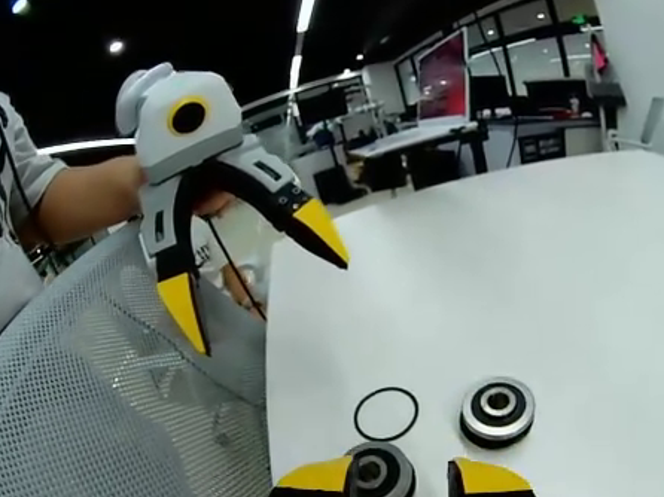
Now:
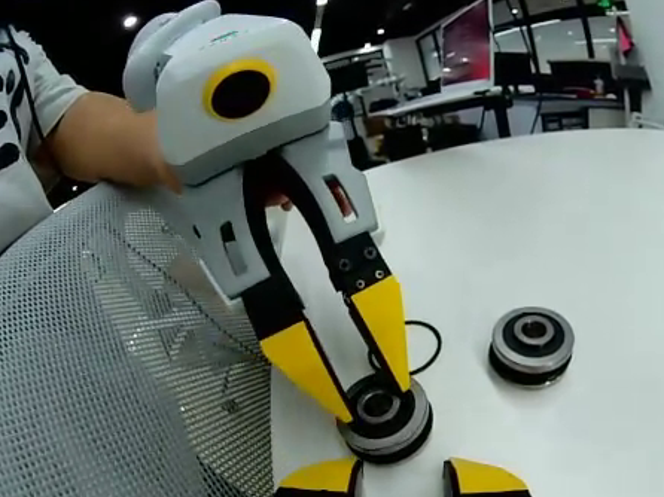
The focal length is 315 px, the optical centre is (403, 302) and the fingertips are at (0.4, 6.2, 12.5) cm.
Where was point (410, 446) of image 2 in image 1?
out of view
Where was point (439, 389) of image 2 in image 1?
[418, 452]
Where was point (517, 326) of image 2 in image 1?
[483, 398]
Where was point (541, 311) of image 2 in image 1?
[505, 381]
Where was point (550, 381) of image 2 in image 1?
[516, 443]
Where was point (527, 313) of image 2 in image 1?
[492, 384]
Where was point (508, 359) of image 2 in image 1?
[475, 430]
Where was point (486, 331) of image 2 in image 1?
[458, 396]
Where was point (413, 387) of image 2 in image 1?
[395, 453]
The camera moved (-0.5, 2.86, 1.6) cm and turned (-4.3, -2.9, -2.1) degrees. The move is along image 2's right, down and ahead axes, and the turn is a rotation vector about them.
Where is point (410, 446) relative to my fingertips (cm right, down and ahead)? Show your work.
In image 1: out of view, so can't triangulate
Estimated depth ≈ 12.0 cm
Right of the camera ≈ 0.3 cm
Down from the camera ≈ 5.9 cm
From the fingertips = (right, down, depth) − fingertips = (0.3, 5.9, 12.0) − (0.4, 6.2, 12.5) = (-0.1, -0.3, -0.5) cm
If I closed now, would that point be between the fingertips? yes
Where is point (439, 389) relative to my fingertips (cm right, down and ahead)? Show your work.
In image 1: (418, 452)
Lens distortion: too large to triangulate
Estimated depth ≈ 15.2 cm
Right of the camera = (x − centre x) × depth / focal length = (439 − 403) × 15.2 / 315 = 1.7 cm
Down from the camera = (y − centre y) × depth / focal length = (389 − 302) × 15.2 / 315 = 4.2 cm
From the fingertips = (right, down, depth) − fingertips = (1.7, 4.2, 15.2) − (0.4, 6.2, 12.5) = (1.3, -2.0, 2.7) cm
If I closed now, would that point be between the fingertips? no
